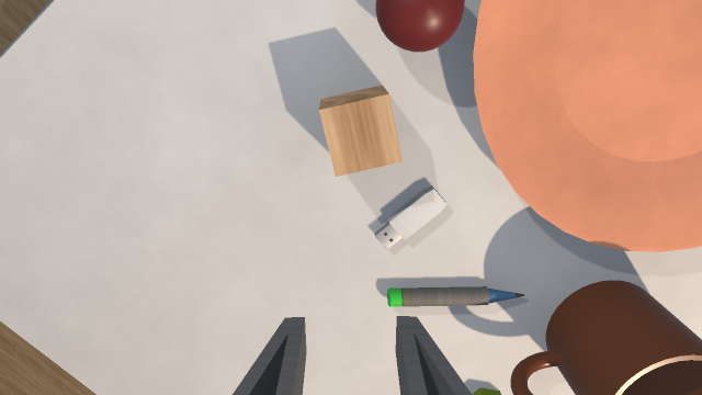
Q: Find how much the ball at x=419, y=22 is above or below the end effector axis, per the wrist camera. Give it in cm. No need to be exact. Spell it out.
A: Up: six centimetres
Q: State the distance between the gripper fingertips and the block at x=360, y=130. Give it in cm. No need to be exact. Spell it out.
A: Fifteen centimetres
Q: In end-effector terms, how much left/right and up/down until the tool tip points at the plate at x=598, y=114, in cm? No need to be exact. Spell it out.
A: Right: fourteen centimetres, up: one centimetre
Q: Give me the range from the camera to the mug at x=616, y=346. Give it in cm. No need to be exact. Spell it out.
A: Twenty-seven centimetres
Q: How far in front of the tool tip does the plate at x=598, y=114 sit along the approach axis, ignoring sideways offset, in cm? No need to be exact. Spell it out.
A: Nineteen centimetres
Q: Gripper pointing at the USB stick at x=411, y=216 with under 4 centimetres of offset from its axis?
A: No
